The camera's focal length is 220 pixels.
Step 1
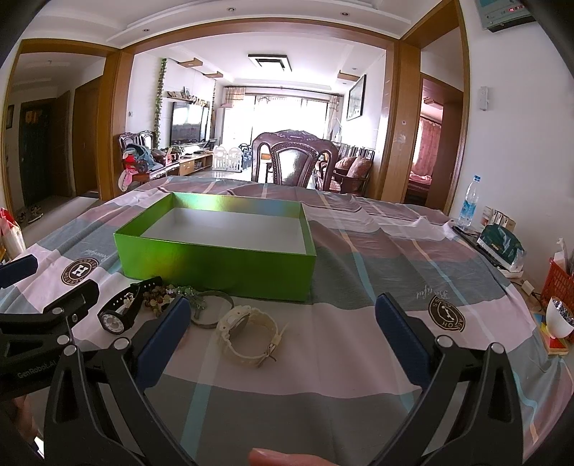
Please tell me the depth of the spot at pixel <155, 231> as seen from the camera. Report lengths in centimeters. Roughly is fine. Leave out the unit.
37
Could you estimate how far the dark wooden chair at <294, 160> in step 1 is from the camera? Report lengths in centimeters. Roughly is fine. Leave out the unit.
111
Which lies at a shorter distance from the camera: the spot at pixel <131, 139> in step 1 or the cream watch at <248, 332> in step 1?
cream watch at <248, 332> in step 1
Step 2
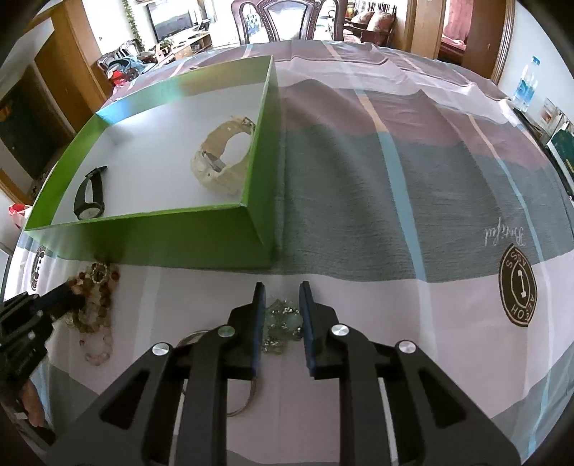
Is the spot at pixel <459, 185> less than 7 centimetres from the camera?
No.
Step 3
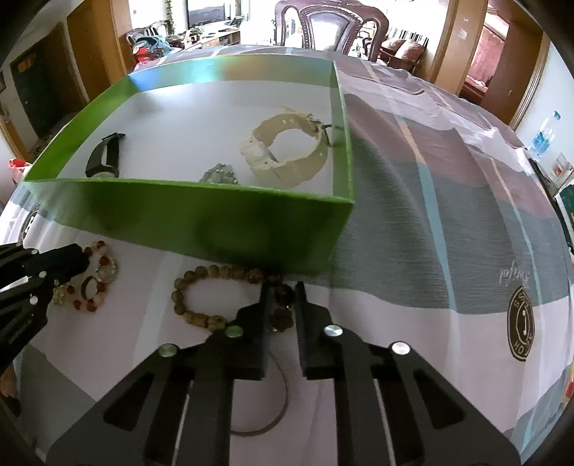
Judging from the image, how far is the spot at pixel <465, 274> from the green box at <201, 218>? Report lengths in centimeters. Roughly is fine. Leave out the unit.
20
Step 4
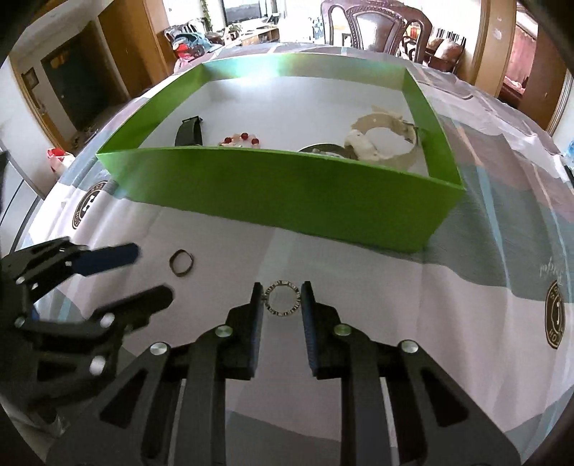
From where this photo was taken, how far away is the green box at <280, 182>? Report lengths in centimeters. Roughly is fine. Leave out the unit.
12
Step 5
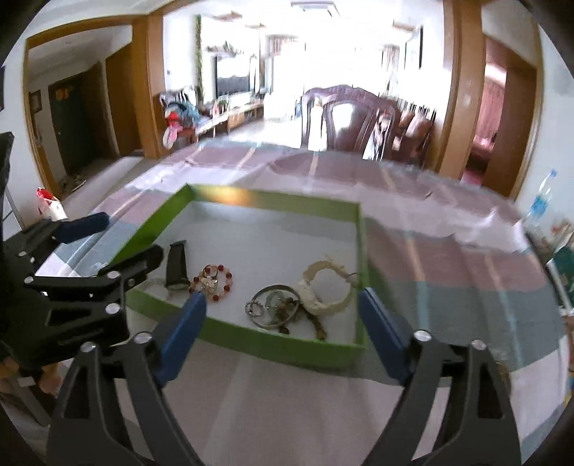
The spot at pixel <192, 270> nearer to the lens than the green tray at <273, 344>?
No.
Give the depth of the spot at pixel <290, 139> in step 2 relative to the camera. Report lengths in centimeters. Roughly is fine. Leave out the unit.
21
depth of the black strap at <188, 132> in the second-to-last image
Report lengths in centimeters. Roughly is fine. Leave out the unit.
19
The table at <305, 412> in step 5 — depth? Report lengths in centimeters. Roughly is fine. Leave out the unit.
15
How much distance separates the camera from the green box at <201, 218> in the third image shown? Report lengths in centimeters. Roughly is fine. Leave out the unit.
9
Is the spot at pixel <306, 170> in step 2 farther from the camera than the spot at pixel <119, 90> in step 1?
No.
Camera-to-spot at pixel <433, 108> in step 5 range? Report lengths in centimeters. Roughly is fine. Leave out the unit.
181
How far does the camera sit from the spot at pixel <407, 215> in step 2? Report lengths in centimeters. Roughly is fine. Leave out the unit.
16
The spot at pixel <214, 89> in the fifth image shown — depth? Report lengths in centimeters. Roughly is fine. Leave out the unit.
343
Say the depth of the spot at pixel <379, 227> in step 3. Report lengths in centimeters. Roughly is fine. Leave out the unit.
16
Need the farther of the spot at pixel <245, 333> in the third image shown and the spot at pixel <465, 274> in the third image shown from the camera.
spot at pixel <465, 274> in the third image shown
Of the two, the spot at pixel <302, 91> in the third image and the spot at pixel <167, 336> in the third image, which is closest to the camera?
spot at pixel <167, 336> in the third image
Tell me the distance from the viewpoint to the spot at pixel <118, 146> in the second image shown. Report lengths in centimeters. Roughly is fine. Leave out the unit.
26
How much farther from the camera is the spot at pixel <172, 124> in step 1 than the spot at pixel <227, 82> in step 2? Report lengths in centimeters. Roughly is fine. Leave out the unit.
342
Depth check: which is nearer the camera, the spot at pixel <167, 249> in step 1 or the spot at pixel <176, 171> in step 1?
spot at pixel <167, 249> in step 1
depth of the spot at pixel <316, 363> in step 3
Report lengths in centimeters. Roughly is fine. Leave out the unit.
7
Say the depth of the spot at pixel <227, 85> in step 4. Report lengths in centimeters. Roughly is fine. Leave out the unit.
26
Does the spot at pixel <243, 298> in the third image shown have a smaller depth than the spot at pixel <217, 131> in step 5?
Yes.
